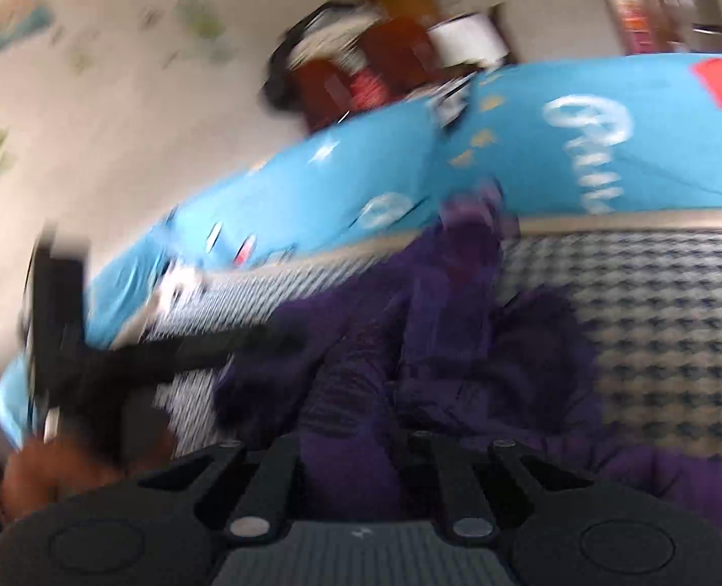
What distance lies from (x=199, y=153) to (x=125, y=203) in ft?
1.347

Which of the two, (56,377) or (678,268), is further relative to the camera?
(678,268)

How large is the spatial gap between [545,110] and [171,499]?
0.450 meters

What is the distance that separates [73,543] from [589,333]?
0.312 metres

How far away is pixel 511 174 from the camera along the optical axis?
400 mm

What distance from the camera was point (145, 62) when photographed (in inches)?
47.00

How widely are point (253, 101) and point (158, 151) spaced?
62.1 centimetres

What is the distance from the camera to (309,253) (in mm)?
633

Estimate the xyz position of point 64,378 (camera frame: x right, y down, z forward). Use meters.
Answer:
(-0.148, 0.039, 0.143)

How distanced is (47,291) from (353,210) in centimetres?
45.0

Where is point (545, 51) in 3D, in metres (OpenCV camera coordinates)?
(1.837, -2.499, 2.930)

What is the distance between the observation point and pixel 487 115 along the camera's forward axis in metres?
0.392

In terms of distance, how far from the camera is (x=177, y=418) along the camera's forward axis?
434 millimetres

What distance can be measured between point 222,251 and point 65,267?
0.648m

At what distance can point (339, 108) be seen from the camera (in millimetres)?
1689

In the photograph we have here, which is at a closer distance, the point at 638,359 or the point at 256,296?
the point at 638,359

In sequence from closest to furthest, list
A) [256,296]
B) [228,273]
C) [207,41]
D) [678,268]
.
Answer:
[678,268] → [256,296] → [228,273] → [207,41]

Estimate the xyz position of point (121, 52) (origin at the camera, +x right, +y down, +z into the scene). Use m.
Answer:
(-0.975, -1.025, 1.096)

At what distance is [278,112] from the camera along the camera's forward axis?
5.852 ft

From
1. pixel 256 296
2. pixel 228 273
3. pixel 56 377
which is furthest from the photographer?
pixel 228 273

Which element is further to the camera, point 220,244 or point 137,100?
point 137,100

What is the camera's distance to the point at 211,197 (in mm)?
735

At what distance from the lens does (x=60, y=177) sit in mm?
946
